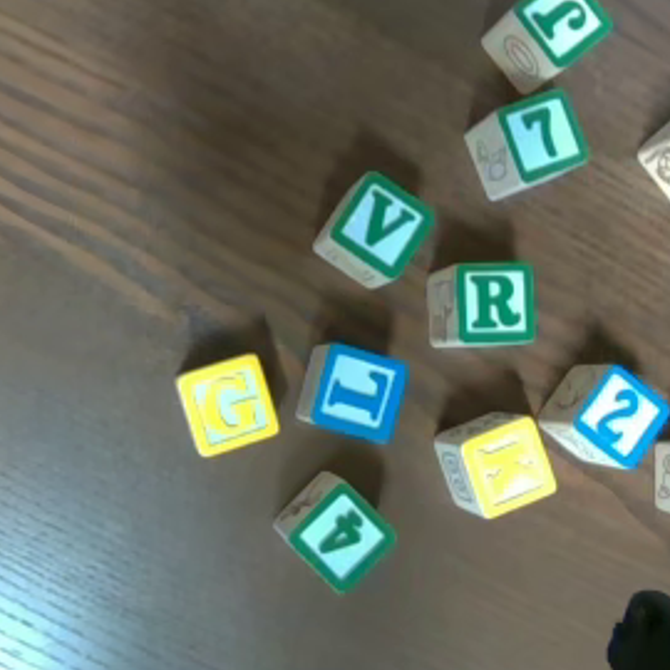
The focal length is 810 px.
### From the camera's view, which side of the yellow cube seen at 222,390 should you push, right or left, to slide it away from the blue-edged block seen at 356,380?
right

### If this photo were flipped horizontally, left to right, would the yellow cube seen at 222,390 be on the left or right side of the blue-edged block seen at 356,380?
right

